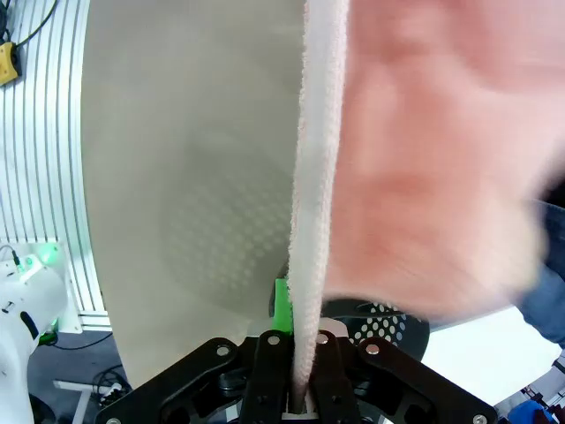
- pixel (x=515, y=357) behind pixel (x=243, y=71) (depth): 468 mm.
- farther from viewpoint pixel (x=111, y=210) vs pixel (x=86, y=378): Pixel (x=86, y=378).
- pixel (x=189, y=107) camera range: 449 mm.
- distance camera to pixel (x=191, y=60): 428 mm.
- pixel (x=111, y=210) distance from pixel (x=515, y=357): 1372 mm.
